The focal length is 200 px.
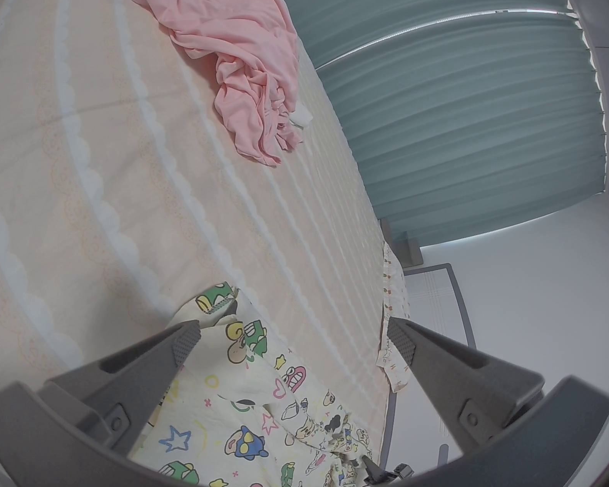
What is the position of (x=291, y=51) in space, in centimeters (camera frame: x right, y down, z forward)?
(-1.6, -32.2, 24.6)

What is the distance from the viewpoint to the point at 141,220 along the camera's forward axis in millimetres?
130

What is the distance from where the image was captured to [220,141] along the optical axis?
21.9cm

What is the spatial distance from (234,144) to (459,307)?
4.726ft

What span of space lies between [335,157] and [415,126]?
2.990ft

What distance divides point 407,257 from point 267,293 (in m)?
1.59

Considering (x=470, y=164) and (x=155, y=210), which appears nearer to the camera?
(x=155, y=210)

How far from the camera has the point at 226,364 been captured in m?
0.15

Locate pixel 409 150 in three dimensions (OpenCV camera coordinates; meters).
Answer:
(0.767, -0.649, 1.251)

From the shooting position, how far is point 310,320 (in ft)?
1.06

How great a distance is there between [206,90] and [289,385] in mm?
416

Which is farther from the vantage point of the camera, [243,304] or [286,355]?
[286,355]

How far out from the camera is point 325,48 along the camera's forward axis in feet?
3.13

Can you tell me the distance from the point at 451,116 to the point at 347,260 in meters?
1.33

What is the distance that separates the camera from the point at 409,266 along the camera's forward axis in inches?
59.66

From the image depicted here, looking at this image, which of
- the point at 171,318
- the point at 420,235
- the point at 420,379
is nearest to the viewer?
the point at 420,379

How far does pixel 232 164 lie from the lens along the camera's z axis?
0.762 ft

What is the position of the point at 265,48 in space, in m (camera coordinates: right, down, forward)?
(-0.052, -0.274, 0.201)

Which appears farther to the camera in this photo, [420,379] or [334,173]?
[334,173]

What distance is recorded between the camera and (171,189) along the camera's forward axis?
15.6 cm

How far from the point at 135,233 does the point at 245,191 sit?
14.7cm

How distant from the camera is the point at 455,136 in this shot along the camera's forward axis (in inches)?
42.56

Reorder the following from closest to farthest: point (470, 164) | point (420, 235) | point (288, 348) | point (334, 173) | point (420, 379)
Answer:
point (420, 379), point (288, 348), point (334, 173), point (470, 164), point (420, 235)
